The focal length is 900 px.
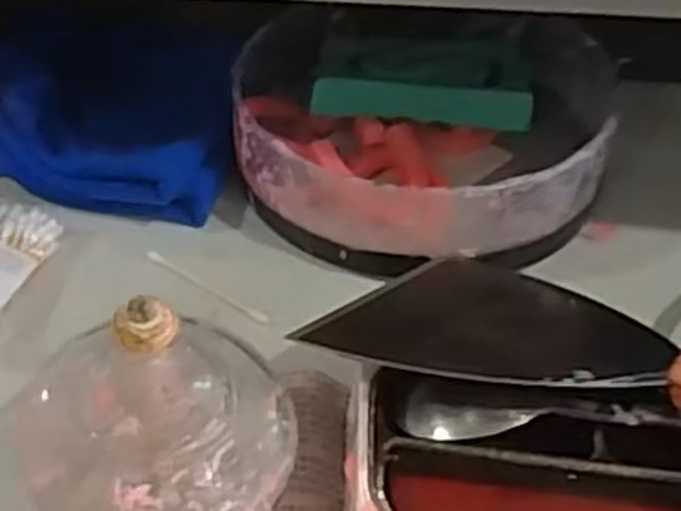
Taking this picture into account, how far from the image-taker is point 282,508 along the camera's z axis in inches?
13.37

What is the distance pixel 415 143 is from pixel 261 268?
0.346 ft

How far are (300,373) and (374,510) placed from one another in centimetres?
10.2

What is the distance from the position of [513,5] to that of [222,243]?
0.17 meters

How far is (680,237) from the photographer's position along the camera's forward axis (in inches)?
18.79

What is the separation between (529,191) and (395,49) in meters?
0.15

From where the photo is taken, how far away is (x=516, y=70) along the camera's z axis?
0.51 metres

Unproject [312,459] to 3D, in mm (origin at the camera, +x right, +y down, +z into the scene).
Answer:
(-12, 78, 355)

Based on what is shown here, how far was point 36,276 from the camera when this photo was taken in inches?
15.87

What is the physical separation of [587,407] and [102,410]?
158mm

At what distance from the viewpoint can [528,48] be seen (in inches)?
21.06

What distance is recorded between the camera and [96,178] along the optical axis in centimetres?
43.5

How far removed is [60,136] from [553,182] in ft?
0.77

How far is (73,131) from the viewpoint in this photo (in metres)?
0.46

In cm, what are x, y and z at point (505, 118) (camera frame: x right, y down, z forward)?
(8.0, -7.0, 48.3)

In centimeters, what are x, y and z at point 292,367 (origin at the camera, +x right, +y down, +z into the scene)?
(-2.1, 4.7, 38.6)

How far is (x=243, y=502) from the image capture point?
28.4 centimetres

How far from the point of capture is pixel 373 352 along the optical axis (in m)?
0.32
